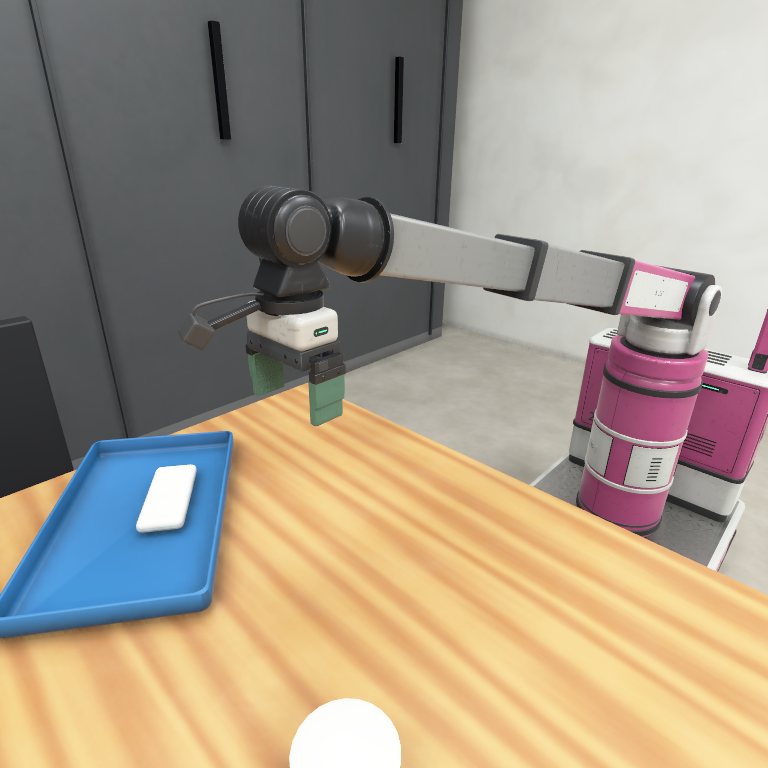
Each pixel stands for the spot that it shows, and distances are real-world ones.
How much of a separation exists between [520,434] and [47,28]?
7.630 feet

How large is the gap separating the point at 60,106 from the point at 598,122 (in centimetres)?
255.4

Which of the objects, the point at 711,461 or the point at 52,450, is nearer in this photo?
the point at 52,450

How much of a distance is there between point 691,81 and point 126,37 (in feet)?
8.158

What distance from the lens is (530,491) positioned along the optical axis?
78.4 cm

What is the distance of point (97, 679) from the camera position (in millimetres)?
500

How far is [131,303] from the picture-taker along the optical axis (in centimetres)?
204.2

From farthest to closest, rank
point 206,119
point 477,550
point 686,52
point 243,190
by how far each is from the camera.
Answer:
point 686,52 → point 243,190 → point 206,119 → point 477,550

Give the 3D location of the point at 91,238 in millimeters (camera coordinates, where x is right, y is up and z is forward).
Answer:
(-1061, 528, 1870)

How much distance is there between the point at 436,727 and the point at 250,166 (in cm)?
226.2

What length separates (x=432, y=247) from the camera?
60.3cm

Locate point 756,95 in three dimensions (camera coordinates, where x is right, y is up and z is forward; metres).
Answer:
(1.690, 1.309, 2.339)

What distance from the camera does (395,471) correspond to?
0.827 meters

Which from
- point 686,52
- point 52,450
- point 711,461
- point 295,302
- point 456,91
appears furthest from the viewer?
point 456,91

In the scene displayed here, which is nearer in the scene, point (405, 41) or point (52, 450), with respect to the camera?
point (52, 450)

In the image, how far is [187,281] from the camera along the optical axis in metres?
2.185

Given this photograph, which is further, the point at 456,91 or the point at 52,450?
the point at 456,91

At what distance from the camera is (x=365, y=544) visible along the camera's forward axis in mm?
675

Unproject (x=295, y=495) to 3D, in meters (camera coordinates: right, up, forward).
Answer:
(-0.132, -0.166, 0.767)

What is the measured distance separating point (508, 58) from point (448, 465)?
3.077 meters

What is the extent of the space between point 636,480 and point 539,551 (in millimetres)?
806

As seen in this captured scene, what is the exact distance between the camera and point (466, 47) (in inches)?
126.01

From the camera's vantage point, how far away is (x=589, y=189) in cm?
295.2
